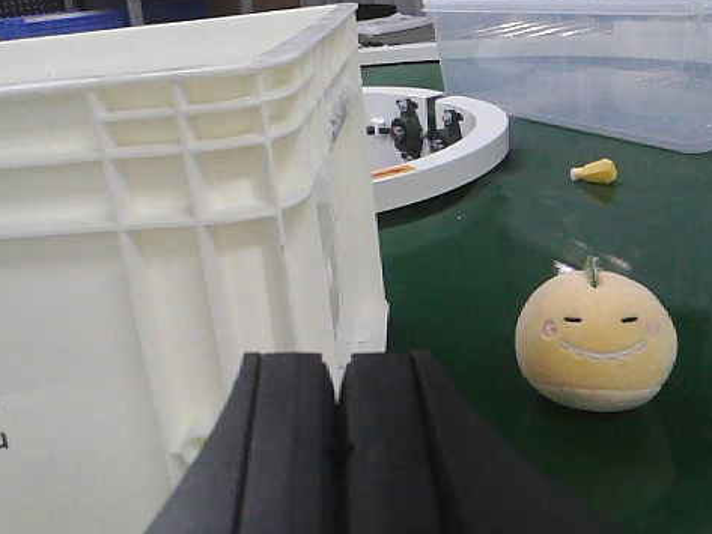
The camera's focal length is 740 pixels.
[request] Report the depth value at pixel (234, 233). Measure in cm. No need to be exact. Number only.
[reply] 26
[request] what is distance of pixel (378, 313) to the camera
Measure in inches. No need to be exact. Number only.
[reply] 20
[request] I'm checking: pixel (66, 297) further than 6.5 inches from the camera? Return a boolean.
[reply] true
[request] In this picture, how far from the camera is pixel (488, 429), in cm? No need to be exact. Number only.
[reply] 9
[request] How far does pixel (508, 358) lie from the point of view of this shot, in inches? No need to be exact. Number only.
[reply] 19
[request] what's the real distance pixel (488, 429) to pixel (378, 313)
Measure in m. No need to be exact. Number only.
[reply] 0.43
